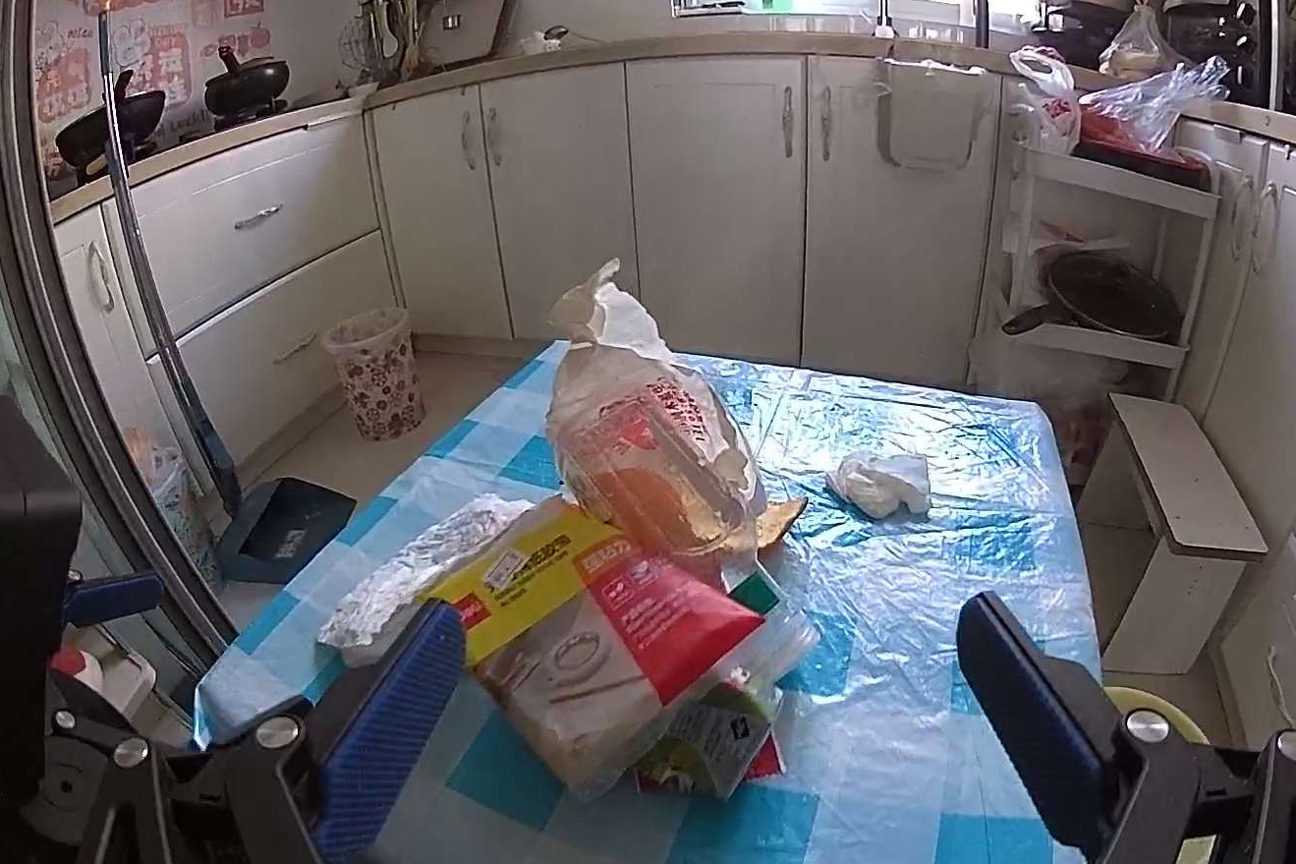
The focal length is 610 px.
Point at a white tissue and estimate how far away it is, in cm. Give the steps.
Position in the image: (877, 484)
Edge pixels: (831, 487), (929, 487)
Size in pixels = 929 - 831 = 98 px
Physical size ~ 6.9 cm
Distance = focal length * physical size / size in pixels = 610 * 6.9 / 98 = 42.9 cm
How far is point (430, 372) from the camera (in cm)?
150.3
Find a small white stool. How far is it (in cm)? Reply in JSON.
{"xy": [1172, 538], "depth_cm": 56.2}
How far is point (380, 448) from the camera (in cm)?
122.5
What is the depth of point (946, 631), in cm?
30.4
